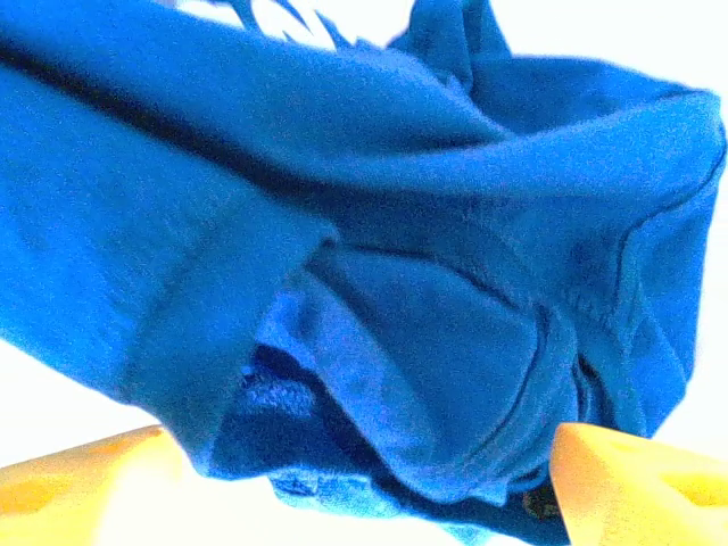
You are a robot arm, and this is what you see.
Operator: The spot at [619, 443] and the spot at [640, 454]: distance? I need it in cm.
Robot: 0.5 cm
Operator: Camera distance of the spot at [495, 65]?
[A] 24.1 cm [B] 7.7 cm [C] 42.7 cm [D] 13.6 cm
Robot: A
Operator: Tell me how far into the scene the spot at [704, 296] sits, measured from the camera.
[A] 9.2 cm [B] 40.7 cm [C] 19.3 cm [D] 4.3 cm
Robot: C
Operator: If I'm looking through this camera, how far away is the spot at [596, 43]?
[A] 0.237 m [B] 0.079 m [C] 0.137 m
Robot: A
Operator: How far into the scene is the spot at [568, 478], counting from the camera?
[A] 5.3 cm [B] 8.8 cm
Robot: B
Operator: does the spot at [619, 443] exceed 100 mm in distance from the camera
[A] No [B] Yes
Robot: A
